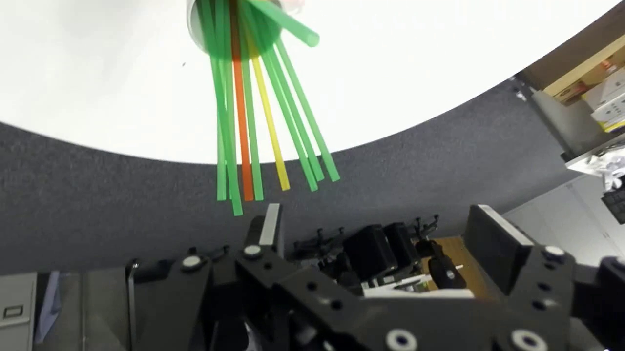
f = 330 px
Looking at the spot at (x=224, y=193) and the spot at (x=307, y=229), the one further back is the spot at (x=307, y=229).
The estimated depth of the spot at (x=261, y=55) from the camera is 0.32 m.
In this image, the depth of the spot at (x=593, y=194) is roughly 4.80 m.
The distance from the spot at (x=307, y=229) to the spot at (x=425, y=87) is 3.11 m.
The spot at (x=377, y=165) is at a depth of 2.79 m.
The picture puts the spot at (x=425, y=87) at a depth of 0.66 m.
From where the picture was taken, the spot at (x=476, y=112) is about 2.50 m away.
